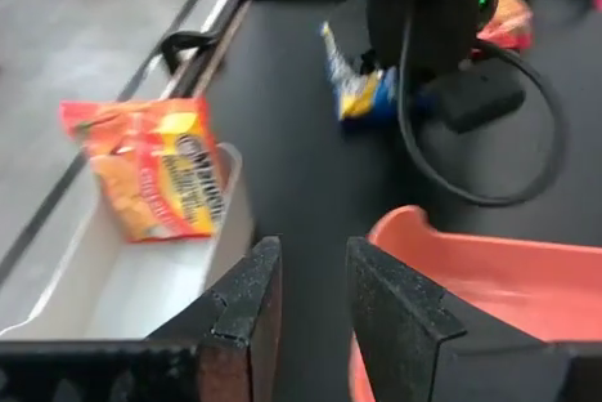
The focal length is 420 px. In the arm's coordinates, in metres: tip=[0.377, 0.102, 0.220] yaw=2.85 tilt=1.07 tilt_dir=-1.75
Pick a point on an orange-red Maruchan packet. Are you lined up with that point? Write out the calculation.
Orange-red Maruchan packet: pixel (148, 144)
Where the gripper would land if it went straight down: below the picture
Gap right in the picture ~ -0.132 m
Gap up in the picture ~ 0.172 m
Picture right, in the arm's axes = (cos(yaw), sin(yaw)) = (cos(2.85), sin(2.85)) = (-0.958, 0.287)
Picture up, in the arm's axes = (-sin(yaw), cos(yaw)) = (-0.287, -0.958)
Move = gap right * picture right + gap up * picture up = -0.132 * (-0.958, 0.287) + 0.172 * (-0.287, -0.958) = (0.077, -0.203) m
Target = tip + move = (0.377, 0.102) + (0.077, -0.203) = (0.454, -0.101) m
Length of the move = sqrt(0.077**2 + (-0.203)**2) = 0.217 m
Lined up (within 0.02 m)? 0.217 >= 0.02, so no
